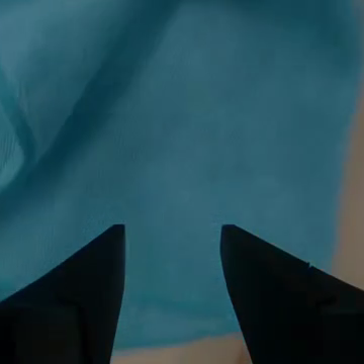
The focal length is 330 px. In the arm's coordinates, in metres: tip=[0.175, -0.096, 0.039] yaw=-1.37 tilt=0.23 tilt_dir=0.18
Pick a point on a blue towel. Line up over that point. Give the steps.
Blue towel: pixel (171, 203)
Where the gripper would land: (169, 211)
Gap right in the picture ≈ 0.002 m
Gap up in the picture ≈ 0.004 m
Picture right, in the arm's axes = (cos(yaw), sin(yaw)) = (cos(-1.37), sin(-1.37)) = (0.199, -0.980)
Picture up, in the arm's axes = (-sin(yaw), cos(yaw)) = (0.980, 0.199)
Move = gap right · picture right + gap up · picture up = 0.002 · (0.199, -0.980) + 0.004 · (0.980, 0.199) = (0.004, -0.001) m
New position = tip + move = (0.175, -0.096) + (0.004, -0.001) = (0.179, -0.097) m
Length of the move = √(0.004² + (-0.001)²) = 0.004 m
Lined up before the move (within 0.02 m)? 0.004 < 0.02, so yes
